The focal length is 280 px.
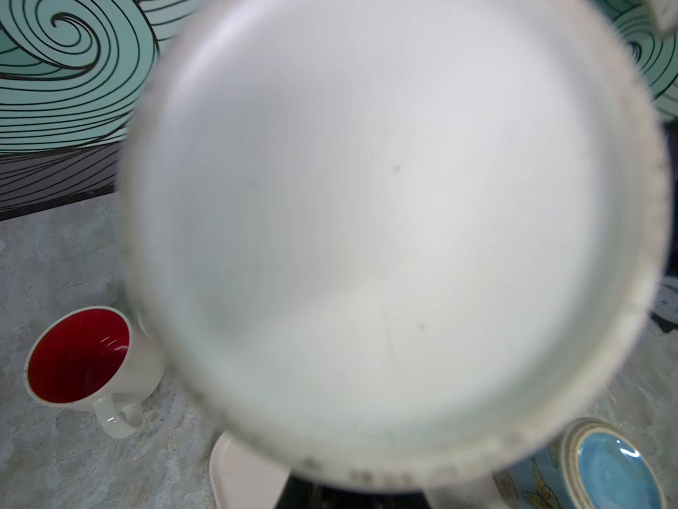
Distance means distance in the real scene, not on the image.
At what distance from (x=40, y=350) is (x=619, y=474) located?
51.2cm

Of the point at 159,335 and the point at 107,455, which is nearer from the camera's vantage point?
the point at 159,335

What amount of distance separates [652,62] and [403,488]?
0.729m

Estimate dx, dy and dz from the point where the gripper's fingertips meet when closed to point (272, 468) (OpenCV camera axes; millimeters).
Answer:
(-72, 155, 203)

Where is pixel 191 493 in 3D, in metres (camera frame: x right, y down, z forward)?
(-0.146, 0.223, 0.284)

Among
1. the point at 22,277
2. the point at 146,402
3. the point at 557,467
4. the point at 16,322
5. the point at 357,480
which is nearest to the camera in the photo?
the point at 357,480

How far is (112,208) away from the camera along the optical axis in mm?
450

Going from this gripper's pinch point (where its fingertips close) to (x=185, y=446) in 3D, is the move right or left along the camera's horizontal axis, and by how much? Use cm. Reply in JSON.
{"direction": "left", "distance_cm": 16.4}

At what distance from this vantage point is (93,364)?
1.051 feet

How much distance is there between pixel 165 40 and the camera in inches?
15.74

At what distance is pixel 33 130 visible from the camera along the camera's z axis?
40.3 cm

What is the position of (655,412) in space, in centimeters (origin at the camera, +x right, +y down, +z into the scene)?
(42.2, 19.5, 35.4)

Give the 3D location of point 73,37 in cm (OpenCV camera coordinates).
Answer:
(-31.4, -24.0, 36.0)

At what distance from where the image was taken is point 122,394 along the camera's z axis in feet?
0.908

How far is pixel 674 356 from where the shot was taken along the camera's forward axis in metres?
0.395

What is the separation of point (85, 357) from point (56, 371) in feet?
0.102

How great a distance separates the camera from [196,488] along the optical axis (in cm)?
28.7

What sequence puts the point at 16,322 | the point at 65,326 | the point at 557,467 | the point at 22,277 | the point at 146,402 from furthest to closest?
the point at 22,277
the point at 16,322
the point at 146,402
the point at 65,326
the point at 557,467

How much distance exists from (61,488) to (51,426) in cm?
5.9

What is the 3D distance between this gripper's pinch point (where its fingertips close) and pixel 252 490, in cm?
27.3

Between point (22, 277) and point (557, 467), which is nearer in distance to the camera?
point (557, 467)

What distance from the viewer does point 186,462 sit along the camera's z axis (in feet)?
0.974

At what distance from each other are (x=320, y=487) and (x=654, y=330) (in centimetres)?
60.6

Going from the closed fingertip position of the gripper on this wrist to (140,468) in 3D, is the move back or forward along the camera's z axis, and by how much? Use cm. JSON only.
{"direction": "forward", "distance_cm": 20.0}

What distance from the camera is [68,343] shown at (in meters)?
0.291

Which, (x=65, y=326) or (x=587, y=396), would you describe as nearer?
(x=587, y=396)
